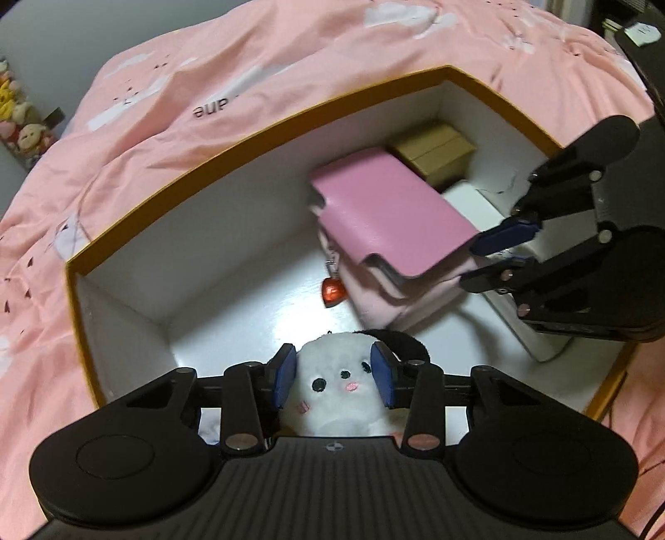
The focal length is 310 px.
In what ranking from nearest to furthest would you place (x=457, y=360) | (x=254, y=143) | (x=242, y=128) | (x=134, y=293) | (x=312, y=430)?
(x=312, y=430), (x=254, y=143), (x=134, y=293), (x=457, y=360), (x=242, y=128)

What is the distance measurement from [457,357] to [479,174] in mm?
148

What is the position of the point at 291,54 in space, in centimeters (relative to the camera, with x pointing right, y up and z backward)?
(-5.8, 30.7, -34.4)

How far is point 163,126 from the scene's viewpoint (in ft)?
1.061

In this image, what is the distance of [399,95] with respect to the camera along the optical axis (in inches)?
7.16

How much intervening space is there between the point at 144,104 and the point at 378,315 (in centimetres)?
40.6

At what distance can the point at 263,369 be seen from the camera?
0.107 meters

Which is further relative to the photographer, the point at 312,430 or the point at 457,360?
the point at 457,360

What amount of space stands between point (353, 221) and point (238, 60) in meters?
0.351

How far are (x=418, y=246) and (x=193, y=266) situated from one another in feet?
0.480

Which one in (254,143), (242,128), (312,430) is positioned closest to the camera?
(312,430)

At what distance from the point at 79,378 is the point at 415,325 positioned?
0.265 metres

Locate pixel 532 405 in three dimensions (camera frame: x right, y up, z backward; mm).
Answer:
(55, -36, -68)

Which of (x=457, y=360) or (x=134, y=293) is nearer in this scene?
(x=134, y=293)

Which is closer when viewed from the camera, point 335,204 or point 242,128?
point 335,204

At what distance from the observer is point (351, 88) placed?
0.296 m

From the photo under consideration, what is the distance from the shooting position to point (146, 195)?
9.42 inches

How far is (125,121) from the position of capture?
0.307m

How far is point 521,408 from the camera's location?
6.4cm

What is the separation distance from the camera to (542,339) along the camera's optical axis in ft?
0.635

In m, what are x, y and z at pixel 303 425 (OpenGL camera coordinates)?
(-0.013, -0.065, -0.125)

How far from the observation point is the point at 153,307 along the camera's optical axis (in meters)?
0.198

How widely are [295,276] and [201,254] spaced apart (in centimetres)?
7.3
